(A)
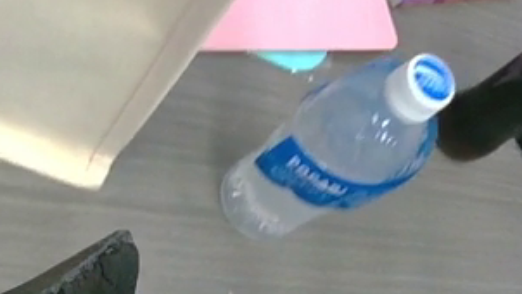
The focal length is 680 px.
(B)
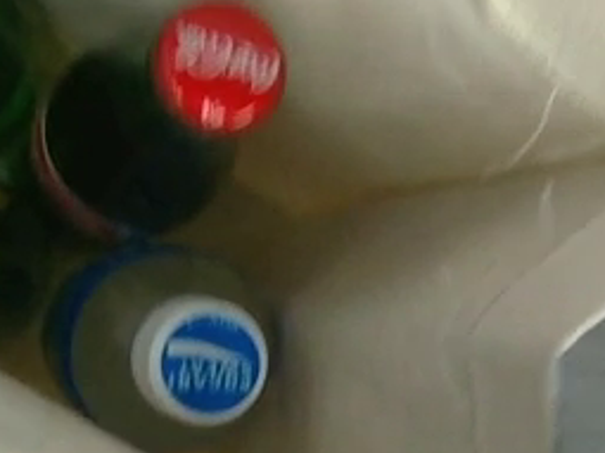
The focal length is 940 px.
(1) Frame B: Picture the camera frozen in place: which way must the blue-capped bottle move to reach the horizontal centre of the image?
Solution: right
